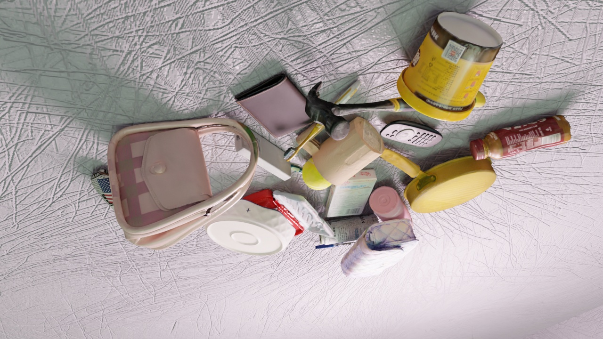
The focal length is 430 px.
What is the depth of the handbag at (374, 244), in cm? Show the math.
Edges: (345, 275), (410, 220)
Real size: about 19.6 cm
Apparent size = sqrt((410 - 345)^2 + (275 - 220)^2) = 85 px
Distance from the camera = focal length * real size / apparent size = 430 * 19.6 / 85 = 99.2 cm
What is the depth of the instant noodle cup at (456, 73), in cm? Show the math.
Edges: (483, 21), (424, 115)
Real size: about 15.6 cm
Apparent size = sqrt((483 - 424)^2 + (115 - 21)^2) = 111 px
Distance from the camera = focal length * real size / apparent size = 430 * 15.6 / 111 = 60.4 cm
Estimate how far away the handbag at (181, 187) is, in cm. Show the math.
Edges: (107, 171), (255, 171)
Real size: about 23.3 cm
Apparent size = 255 - 107 = 148 px
Distance from the camera = focal length * real size / apparent size = 430 * 23.3 / 148 = 67.7 cm
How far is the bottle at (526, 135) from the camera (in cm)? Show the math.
Edges: (470, 150), (570, 125)
Real size: about 20.0 cm
Apparent size = sqrt((570 - 470)^2 + (150 - 125)^2) = 103 px
Distance from the camera = focal length * real size / apparent size = 430 * 20.0 / 103 = 83.5 cm
